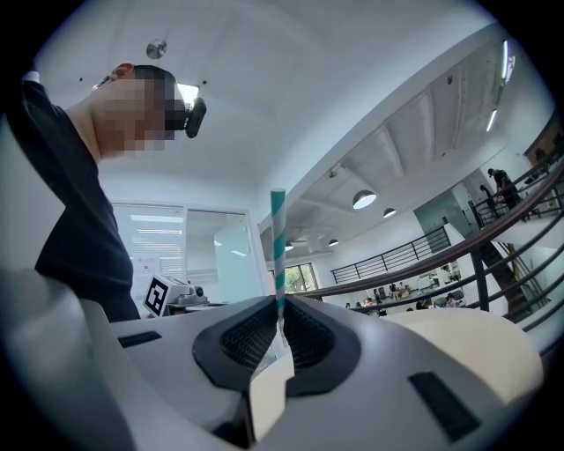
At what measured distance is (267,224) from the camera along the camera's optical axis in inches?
86.75

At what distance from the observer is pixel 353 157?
3399mm

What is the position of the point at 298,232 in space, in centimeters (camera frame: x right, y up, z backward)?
(75.7, -20.8, -613.0)

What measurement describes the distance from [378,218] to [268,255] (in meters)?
5.425

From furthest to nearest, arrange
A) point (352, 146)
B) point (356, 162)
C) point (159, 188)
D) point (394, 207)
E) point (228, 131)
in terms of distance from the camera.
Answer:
point (394, 207)
point (356, 162)
point (228, 131)
point (159, 188)
point (352, 146)

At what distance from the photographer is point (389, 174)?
173.08 inches

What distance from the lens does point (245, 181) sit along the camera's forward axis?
7.821 ft

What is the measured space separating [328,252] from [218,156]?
713.5cm

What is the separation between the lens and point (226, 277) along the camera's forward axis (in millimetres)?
2116

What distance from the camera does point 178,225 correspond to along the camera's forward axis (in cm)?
144.8

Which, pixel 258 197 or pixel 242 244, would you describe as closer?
pixel 242 244

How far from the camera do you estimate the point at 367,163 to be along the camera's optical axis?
12.143 ft

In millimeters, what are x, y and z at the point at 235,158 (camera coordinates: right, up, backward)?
(-901, 1377, -2360)

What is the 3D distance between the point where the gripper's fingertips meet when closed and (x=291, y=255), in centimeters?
630.9

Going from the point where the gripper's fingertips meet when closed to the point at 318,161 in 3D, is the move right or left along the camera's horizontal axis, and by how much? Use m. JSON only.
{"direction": "right", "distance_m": 0.370}

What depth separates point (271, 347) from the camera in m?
1.438

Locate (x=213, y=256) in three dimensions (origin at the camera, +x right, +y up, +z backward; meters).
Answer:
(-1.084, -0.450, -1.972)

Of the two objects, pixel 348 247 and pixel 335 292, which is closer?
pixel 335 292

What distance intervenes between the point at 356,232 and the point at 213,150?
6.902 meters

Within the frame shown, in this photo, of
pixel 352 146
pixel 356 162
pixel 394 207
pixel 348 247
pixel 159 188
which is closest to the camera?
pixel 352 146

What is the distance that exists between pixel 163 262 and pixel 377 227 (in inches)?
299.74

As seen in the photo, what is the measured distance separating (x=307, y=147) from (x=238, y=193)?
4.471ft

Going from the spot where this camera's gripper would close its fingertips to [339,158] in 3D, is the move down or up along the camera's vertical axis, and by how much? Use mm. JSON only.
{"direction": "up", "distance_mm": 763}

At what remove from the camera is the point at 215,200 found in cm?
190.3

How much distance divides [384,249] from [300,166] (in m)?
6.412

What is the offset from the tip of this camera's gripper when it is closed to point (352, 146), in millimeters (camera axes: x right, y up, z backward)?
(678, 838, -970)
